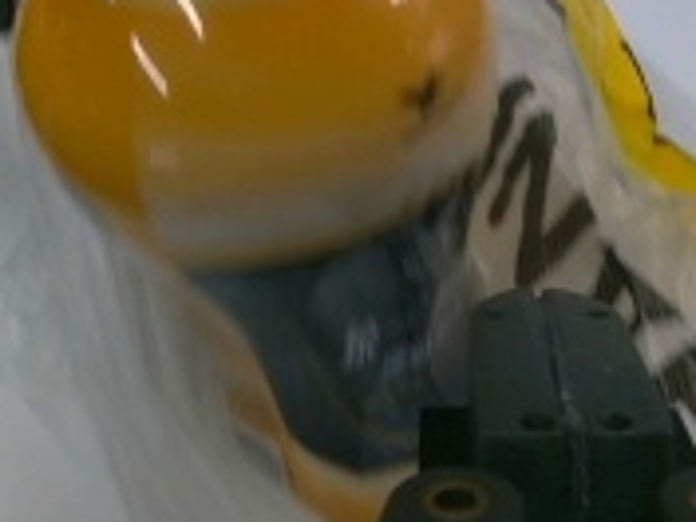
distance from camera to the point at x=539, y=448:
0.080 m
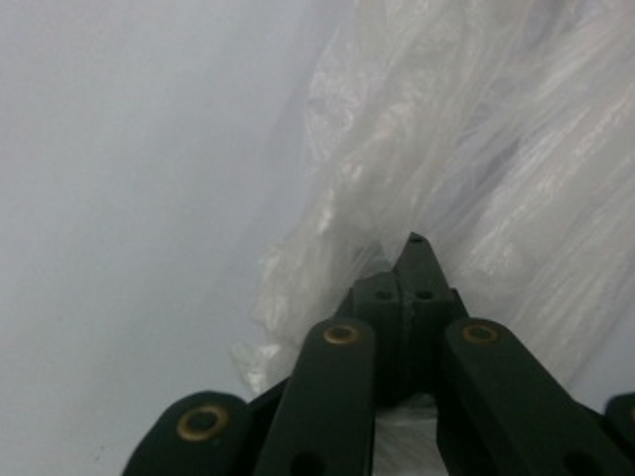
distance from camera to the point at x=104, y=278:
0.142 m
